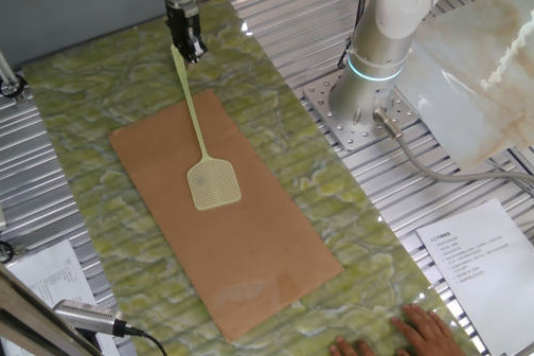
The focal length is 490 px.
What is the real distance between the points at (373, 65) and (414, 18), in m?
0.140
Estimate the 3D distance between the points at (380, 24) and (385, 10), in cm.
4.6
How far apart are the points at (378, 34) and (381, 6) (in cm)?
7.8
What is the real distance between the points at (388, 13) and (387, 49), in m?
0.101
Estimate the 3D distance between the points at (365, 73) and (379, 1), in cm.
20.1
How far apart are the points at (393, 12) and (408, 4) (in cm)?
2.8
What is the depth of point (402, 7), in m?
0.905
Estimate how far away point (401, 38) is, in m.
0.983
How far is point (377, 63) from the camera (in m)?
1.043
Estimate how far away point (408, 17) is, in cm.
92.9
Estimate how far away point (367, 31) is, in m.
0.998
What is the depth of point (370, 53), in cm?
103.0
